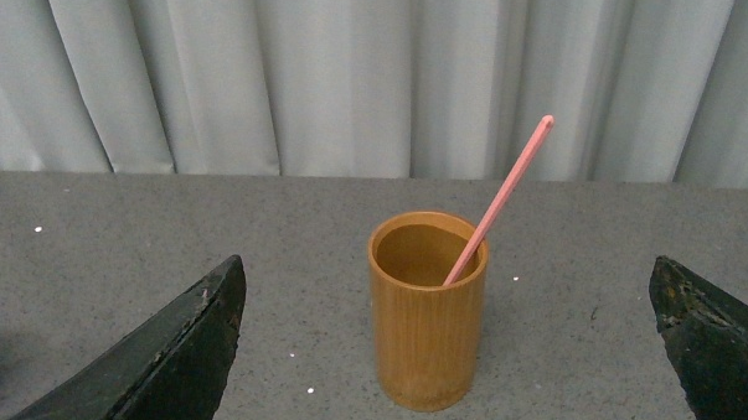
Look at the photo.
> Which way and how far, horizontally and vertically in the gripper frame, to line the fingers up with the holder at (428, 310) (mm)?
Shift 11 mm to the right and 172 mm down.
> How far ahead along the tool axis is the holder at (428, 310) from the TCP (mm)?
The holder at (428, 310) is 148 mm ahead.
